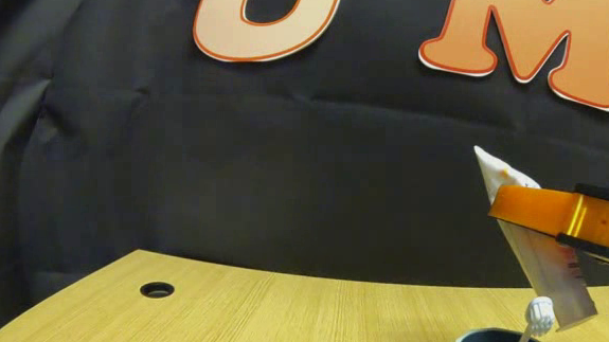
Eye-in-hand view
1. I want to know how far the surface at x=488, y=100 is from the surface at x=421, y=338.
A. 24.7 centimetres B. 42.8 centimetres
B.
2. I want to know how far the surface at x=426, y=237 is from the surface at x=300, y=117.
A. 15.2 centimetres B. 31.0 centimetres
B.
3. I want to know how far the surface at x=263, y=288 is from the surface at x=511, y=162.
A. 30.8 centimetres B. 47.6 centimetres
B.
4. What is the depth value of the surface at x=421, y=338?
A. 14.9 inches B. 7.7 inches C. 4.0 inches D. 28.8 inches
A.
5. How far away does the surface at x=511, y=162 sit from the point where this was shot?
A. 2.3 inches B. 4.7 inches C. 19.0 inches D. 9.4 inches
C.
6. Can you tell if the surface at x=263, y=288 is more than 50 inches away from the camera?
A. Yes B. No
B.
